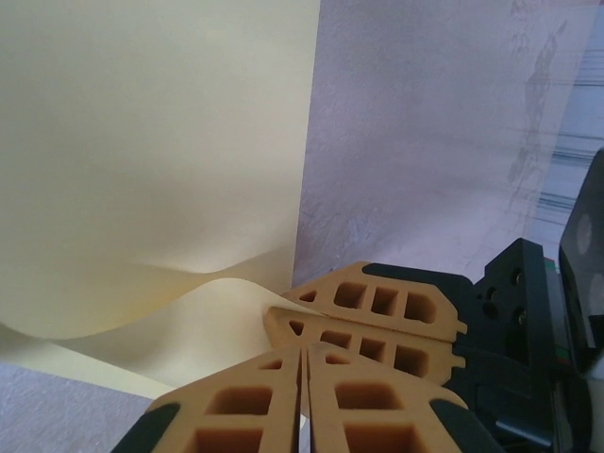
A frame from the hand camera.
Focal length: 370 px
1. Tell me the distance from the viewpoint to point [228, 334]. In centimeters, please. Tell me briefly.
The z-distance from the camera to point [228, 334] is 12.8 cm.
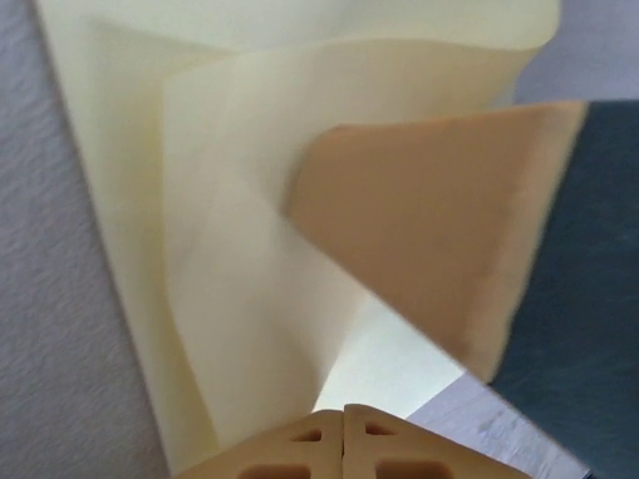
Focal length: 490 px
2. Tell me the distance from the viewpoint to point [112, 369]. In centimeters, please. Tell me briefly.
The z-distance from the camera to point [112, 369] is 7.4 cm.
